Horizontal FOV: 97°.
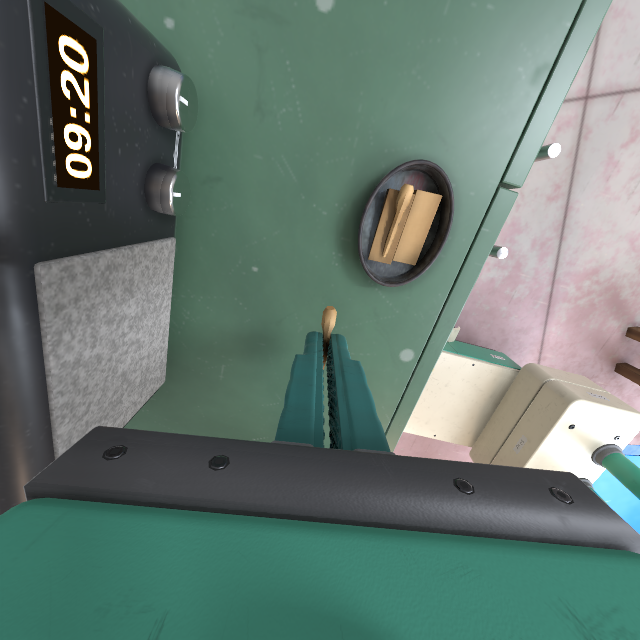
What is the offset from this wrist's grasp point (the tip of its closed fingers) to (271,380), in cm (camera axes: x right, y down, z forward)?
(-5.3, 4.1, 8.1)

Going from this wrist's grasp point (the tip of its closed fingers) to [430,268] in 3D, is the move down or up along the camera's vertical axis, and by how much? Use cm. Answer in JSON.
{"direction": "up", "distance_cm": 6.5}

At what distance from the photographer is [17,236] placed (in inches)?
3.98

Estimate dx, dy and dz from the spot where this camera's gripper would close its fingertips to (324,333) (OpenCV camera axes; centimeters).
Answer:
(0.0, -1.1, -1.1)

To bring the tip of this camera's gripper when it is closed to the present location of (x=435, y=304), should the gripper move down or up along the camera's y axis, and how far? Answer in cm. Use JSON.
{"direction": "up", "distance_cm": 3.5}

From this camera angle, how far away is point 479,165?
0.214m

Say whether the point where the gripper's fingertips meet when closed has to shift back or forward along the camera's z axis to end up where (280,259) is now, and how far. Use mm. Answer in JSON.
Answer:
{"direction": "forward", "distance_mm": 35}

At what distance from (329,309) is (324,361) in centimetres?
4.4

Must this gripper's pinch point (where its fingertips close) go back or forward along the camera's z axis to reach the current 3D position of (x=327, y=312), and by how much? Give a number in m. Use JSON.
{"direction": "back", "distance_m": 0.020}

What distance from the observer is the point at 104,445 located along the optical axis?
0.220 ft

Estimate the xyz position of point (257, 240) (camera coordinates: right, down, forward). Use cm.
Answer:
(-5.3, -6.7, 23.7)

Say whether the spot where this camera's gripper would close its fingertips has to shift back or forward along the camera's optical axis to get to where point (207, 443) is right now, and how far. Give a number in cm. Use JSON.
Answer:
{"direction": "back", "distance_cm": 13.6}

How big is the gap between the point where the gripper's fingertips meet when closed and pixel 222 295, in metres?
0.112

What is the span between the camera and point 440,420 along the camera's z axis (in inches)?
40.43

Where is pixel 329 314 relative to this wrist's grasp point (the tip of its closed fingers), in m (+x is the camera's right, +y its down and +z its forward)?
(0.003, -0.024, -0.021)

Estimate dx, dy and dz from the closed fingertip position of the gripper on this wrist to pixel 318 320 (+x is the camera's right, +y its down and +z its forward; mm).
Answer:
(-5, -20, 56)

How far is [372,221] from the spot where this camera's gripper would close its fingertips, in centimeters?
10.9

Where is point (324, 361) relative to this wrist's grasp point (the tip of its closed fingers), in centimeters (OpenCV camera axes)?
(0.0, 1.0, 0.1)
